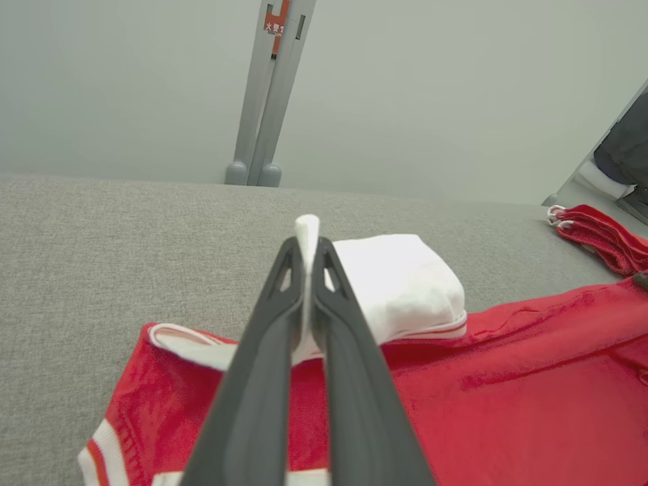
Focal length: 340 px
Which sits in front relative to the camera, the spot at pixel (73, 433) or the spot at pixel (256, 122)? the spot at pixel (73, 433)
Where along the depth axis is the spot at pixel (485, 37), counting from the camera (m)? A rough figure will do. roughly 0.64 m
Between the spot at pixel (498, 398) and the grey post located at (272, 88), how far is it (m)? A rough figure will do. roughly 0.53 m
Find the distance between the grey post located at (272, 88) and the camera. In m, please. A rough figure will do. roughly 0.56 m
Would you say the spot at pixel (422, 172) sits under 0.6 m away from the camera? no
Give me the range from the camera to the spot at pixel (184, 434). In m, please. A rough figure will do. roughly 0.15 m
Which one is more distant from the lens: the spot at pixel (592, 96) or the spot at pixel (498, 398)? the spot at pixel (592, 96)
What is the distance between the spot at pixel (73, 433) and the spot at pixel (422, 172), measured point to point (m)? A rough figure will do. roughly 0.81 m
